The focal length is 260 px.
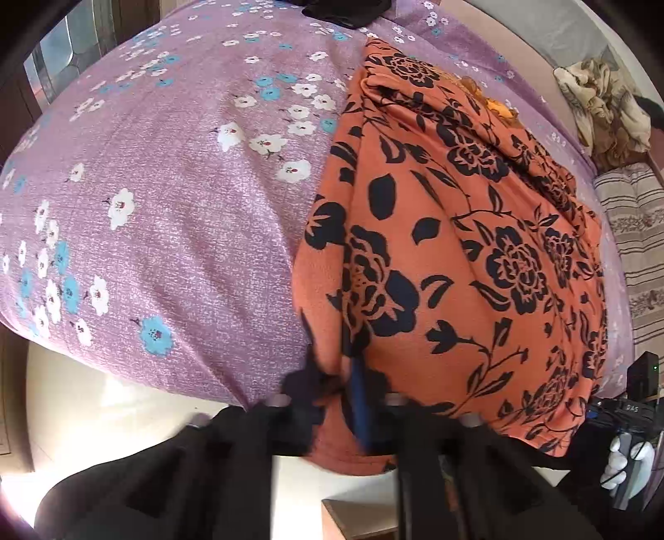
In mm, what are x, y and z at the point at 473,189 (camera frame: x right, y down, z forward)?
(117, -78, 174)

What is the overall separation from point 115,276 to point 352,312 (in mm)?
125

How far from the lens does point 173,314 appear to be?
0.102 metres

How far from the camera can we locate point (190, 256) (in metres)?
0.111

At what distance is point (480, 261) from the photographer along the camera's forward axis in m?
0.143

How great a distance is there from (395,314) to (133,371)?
0.425 feet

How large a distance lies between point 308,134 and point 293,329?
0.419 feet

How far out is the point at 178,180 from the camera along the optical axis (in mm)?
118

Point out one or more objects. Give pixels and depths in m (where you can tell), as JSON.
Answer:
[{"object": "purple flowered bedsheet", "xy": [175, 199], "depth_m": 0.115}, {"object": "striped cover", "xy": [638, 232]}, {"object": "wooden box", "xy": [357, 519]}, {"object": "black cloth", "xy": [345, 13]}, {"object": "beige crumpled cloth", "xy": [603, 108]}]

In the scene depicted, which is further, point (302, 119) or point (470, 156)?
point (470, 156)

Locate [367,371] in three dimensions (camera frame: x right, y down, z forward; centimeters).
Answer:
(1.5, 3.4, 9.5)

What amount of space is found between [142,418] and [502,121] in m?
0.536

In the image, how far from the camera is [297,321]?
0.384 feet

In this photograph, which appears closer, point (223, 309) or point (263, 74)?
point (223, 309)

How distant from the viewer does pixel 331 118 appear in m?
0.163

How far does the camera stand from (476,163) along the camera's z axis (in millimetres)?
184

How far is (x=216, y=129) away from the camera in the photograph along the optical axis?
0.133 meters
